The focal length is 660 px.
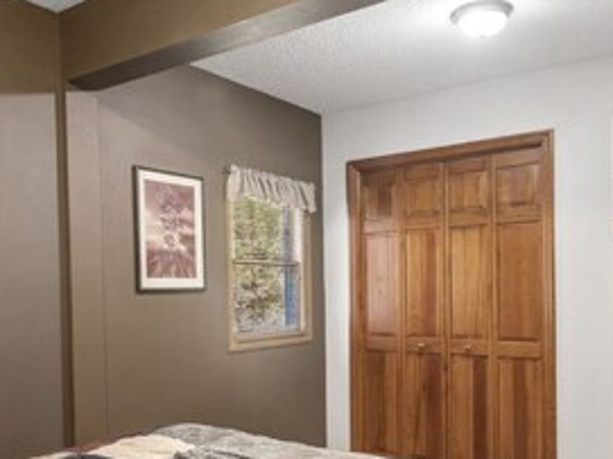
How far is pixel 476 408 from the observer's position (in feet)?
13.9

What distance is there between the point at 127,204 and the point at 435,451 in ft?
8.63

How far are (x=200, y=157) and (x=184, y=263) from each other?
648mm

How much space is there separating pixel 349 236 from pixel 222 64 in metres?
1.57

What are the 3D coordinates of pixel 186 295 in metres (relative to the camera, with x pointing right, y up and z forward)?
(-0.69, -0.38, 3.74)

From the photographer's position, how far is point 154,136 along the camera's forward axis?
3.66 metres

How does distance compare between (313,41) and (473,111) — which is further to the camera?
(473,111)

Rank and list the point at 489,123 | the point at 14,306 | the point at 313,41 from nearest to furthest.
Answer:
the point at 14,306
the point at 313,41
the point at 489,123

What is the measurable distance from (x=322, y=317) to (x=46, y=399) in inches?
89.9

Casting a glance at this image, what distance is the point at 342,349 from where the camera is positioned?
15.7 feet

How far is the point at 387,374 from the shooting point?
15.3ft

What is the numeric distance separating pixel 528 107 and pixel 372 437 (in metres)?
2.46

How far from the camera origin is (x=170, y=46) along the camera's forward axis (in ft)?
9.14

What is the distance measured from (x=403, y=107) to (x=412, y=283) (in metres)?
1.21

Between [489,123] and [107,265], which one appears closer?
[107,265]

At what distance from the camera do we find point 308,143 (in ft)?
15.9

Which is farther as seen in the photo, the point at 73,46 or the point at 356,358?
the point at 356,358

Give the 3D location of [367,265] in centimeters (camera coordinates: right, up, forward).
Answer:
(44, -28, 481)

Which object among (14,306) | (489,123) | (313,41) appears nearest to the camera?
(14,306)

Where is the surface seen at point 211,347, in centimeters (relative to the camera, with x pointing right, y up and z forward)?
(-56, -70, 385)

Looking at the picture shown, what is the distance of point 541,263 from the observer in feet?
13.2

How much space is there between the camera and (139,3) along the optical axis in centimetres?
291

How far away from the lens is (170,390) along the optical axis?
3.56 metres
